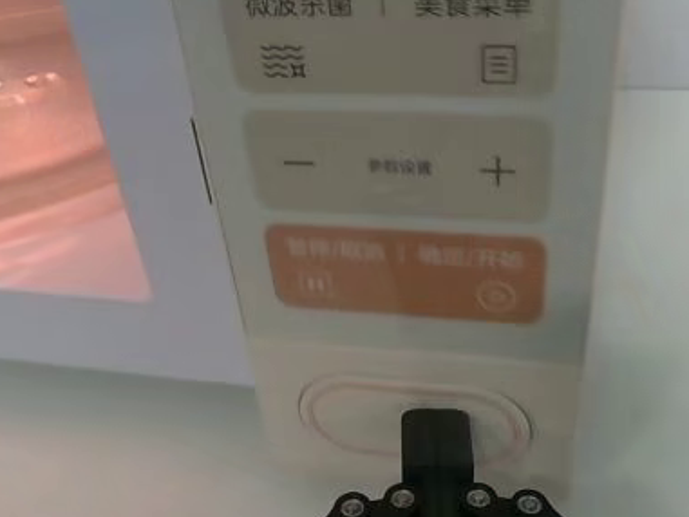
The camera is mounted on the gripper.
how long is the thing, the button @ column 317, row 161
Measure in cm.
Maybe 5.8 centimetres.

What's the depth to the button @ column 317, row 161 (cm)?
Its depth is about 14.0 centimetres.

